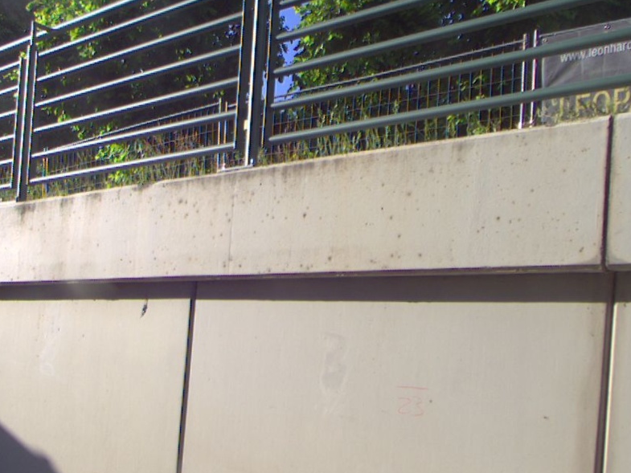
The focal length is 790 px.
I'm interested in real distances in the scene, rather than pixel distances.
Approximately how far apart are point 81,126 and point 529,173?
292 cm

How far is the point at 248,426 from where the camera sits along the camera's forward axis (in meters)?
3.63

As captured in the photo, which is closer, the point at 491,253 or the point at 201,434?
the point at 491,253

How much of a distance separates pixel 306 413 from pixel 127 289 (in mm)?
1366

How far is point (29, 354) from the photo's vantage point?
473cm

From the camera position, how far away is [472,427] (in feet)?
9.87

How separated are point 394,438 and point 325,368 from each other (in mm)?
438

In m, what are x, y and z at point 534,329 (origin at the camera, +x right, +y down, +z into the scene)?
(0.79, 0.33, 2.95)

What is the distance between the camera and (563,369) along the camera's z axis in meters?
2.87

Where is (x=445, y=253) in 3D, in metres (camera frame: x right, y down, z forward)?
(0.49, 0.07, 3.10)

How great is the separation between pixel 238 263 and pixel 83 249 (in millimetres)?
1210

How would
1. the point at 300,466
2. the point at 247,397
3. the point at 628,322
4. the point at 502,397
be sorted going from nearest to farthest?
the point at 628,322 → the point at 502,397 → the point at 300,466 → the point at 247,397

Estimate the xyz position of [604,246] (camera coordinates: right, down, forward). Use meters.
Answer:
(0.95, 0.04, 2.76)

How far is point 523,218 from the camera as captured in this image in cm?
295

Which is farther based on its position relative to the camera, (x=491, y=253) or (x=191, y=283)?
(x=191, y=283)

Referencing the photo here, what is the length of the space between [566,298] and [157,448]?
2157 millimetres

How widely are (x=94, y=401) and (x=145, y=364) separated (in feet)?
1.51

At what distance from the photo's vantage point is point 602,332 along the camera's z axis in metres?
2.82

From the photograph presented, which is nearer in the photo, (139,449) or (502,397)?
(502,397)

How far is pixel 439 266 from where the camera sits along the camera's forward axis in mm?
3105

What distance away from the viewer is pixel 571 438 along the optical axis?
9.18ft

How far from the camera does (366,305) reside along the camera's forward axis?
3364 mm

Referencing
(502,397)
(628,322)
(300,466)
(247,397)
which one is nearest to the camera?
(628,322)
